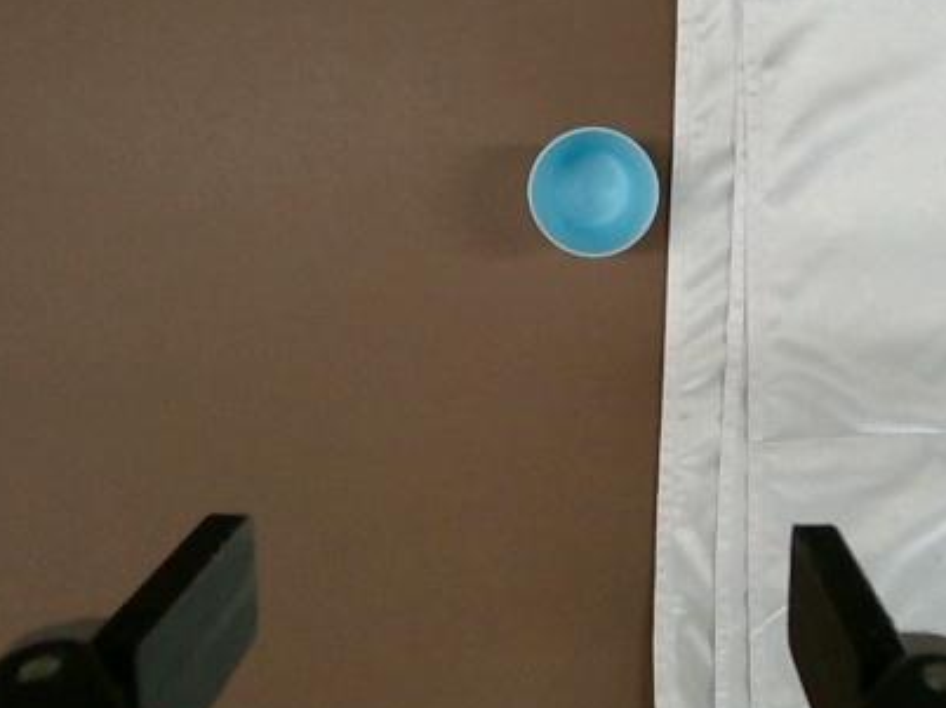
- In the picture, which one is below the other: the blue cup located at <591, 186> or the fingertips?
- the fingertips
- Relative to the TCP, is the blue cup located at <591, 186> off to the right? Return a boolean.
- true
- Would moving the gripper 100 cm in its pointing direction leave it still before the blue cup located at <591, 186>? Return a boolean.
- false
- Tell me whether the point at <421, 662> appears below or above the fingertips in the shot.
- below
